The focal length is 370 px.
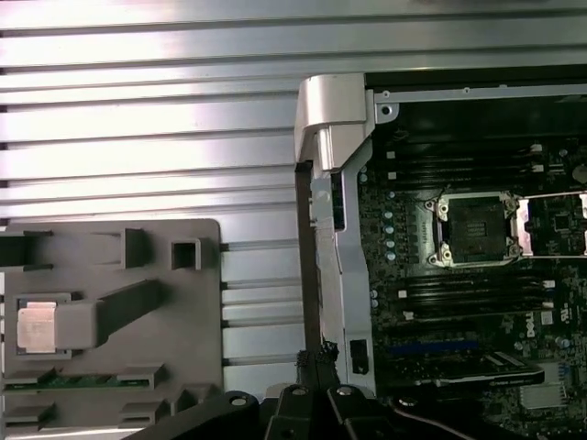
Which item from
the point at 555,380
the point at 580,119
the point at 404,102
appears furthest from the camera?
the point at 555,380

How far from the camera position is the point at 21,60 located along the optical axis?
0.38 m

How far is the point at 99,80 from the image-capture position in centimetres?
38.2

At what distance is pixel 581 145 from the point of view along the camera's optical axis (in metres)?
0.37

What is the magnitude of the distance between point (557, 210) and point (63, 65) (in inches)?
21.25

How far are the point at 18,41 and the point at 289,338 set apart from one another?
0.42m

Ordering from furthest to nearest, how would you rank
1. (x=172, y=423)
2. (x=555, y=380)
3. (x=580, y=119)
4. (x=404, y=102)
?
(x=555, y=380)
(x=580, y=119)
(x=404, y=102)
(x=172, y=423)

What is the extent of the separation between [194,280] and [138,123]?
0.18 m

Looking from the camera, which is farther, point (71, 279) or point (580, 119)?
point (71, 279)

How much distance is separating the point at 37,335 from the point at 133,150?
0.675 ft

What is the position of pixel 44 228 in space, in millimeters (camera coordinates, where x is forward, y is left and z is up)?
(370, 255, -4)

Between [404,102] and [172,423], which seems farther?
[404,102]

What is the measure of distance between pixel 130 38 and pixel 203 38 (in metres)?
0.08

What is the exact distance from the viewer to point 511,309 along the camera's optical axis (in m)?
0.36

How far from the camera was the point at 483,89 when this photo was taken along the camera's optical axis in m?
0.22

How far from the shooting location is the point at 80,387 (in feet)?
1.12

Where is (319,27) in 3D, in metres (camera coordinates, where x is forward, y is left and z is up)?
(0.387, -0.029, 0.212)

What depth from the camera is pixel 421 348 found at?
359mm

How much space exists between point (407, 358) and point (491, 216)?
16.5cm

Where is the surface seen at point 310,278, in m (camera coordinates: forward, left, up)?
(0.364, -0.018, -0.053)

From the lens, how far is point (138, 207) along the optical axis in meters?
0.38

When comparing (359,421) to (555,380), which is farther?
(555,380)

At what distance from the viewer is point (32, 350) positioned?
0.35 m
